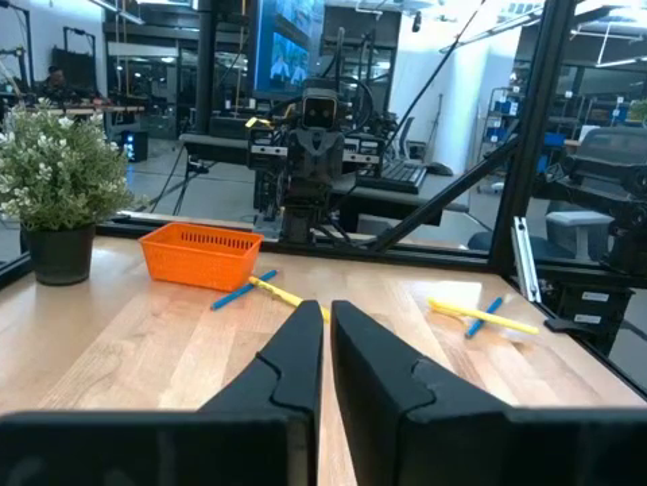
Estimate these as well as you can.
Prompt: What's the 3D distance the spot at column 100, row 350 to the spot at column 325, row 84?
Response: around 0.473 m

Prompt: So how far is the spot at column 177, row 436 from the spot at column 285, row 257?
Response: around 0.722 m

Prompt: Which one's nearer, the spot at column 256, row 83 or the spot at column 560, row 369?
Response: the spot at column 560, row 369

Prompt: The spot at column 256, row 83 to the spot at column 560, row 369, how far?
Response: around 0.911 m

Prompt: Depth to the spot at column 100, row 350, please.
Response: around 0.416 m

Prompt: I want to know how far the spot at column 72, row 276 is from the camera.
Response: around 0.540 m

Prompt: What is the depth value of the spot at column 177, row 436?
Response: around 0.034 m

